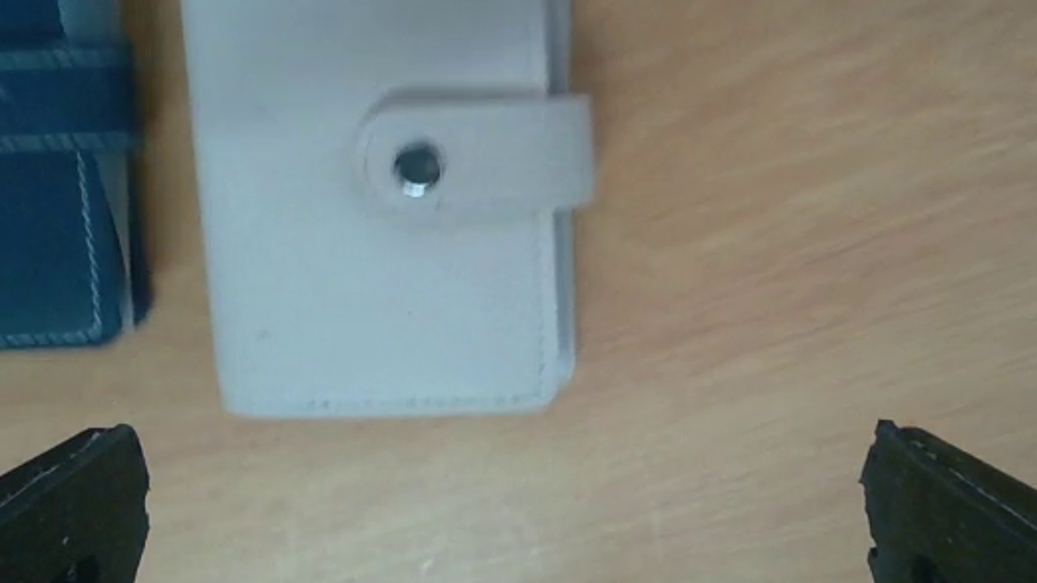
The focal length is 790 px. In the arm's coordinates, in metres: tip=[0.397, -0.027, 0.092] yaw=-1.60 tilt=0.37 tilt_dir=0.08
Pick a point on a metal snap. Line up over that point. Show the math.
Metal snap: pixel (416, 166)
Spot straight below the gripper: (516, 336)
Gap right in the image: about -0.019 m
Gap up in the image: about 0.034 m
Image right, in the arm's axes = (cos(yaw), sin(yaw)) = (cos(-1.60), sin(-1.60)) = (-0.029, -1.000)
Image up, in the arm's axes = (-sin(yaw), cos(yaw)) = (1.000, -0.029)
Move = gap right * image right + gap up * image up = -0.019 * (-0.029, -1.000) + 0.034 * (1.000, -0.029) = (0.035, 0.018) m
Target = tip + move = (0.397, -0.027) + (0.035, 0.018) = (0.432, -0.009) m
Distance to move = sqrt(0.035^2 + 0.018^2) = 0.039 m
Lined up already (within 0.02 m)? 0.039 >= 0.02, so no
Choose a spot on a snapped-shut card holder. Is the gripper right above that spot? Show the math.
Snapped-shut card holder: pixel (395, 132)
Spot straight below the gripper: (516, 336)
Gap right in the image: about -0.023 m
Gap up in the image: about 0.041 m
Image right, in the arm's axes = (cos(yaw), sin(yaw)) = (cos(-1.60), sin(-1.60)) = (-0.029, -1.000)
Image up, in the arm's axes = (-sin(yaw), cos(yaw)) = (1.000, -0.029)
Move = gap right * image right + gap up * image up = -0.023 * (-0.029, -1.000) + 0.041 * (1.000, -0.029) = (0.042, 0.022) m
Target = tip + move = (0.397, -0.027) + (0.042, 0.022) = (0.439, -0.005) m
Distance to move = sqrt(0.042^2 + 0.022^2) = 0.047 m
Lined up (within 0.02 m)? 0.047 >= 0.02, so no
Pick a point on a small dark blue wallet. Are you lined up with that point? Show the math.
Small dark blue wallet: pixel (0, 102)
Spot straight below the gripper: (516, 336)
Gap right in the image: about -0.099 m
Gap up in the image: about 0.046 m
Image right, in the arm's axes = (cos(yaw), sin(yaw)) = (cos(-1.60), sin(-1.60)) = (-0.029, -1.000)
Image up, in the arm's axes = (-sin(yaw), cos(yaw)) = (1.000, -0.029)
Move = gap right * image right + gap up * image up = -0.099 * (-0.029, -1.000) + 0.046 * (1.000, -0.029) = (0.049, 0.098) m
Target = tip + move = (0.397, -0.027) + (0.049, 0.098) = (0.446, 0.071) m
Distance to move = sqrt(0.049^2 + 0.098^2) = 0.110 m
Lined up (within 0.02 m)? 0.110 >= 0.02, so no
